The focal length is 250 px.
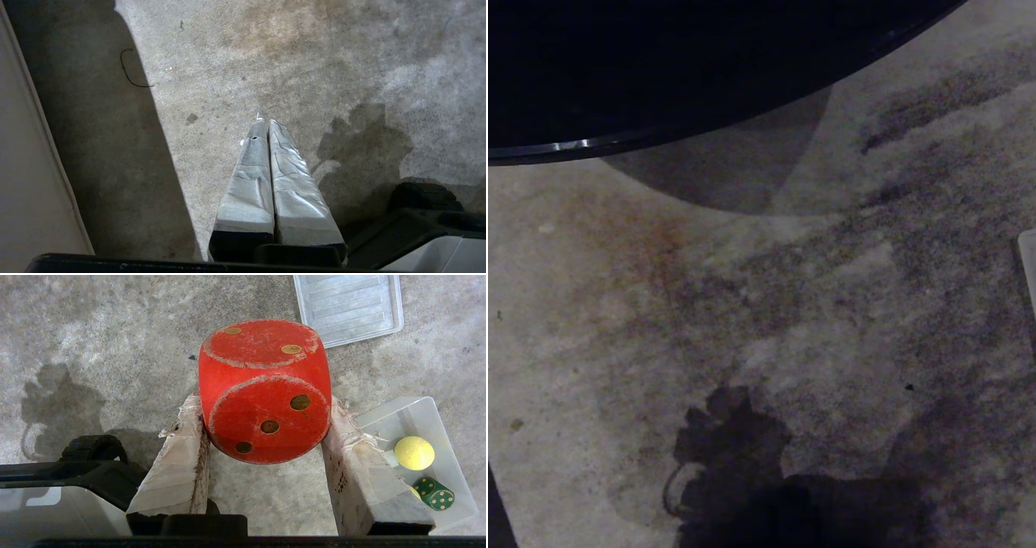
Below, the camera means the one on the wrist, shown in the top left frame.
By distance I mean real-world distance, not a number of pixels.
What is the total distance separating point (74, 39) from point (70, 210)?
0.357 m

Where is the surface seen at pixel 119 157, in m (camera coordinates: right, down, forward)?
(-0.274, 0.037, 0.544)

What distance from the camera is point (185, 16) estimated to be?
49.7cm

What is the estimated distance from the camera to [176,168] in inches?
21.40

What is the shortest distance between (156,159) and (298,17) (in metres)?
0.421

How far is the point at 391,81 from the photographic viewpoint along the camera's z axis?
49.7cm

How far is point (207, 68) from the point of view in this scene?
510mm

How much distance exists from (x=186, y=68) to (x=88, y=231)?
0.444 metres

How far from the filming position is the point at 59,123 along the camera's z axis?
53.8 centimetres

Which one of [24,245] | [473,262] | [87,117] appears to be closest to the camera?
[473,262]

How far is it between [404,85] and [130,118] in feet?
1.899

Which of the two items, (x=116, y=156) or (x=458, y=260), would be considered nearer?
(x=458, y=260)

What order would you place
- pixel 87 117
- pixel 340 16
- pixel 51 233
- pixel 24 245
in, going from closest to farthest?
pixel 24 245 < pixel 51 233 < pixel 340 16 < pixel 87 117

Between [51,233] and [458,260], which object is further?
[51,233]

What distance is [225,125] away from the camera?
1.723ft

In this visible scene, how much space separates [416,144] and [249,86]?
37.3cm

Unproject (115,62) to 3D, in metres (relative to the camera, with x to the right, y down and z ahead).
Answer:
(-0.269, -0.166, 0.516)

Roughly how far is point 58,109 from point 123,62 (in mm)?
182

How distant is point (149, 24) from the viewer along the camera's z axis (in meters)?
0.502

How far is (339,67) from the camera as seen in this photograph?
1.634 feet

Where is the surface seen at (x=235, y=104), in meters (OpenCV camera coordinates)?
(-0.017, -0.077, 0.518)

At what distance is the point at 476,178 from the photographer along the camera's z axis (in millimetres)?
518

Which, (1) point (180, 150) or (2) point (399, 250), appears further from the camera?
(1) point (180, 150)
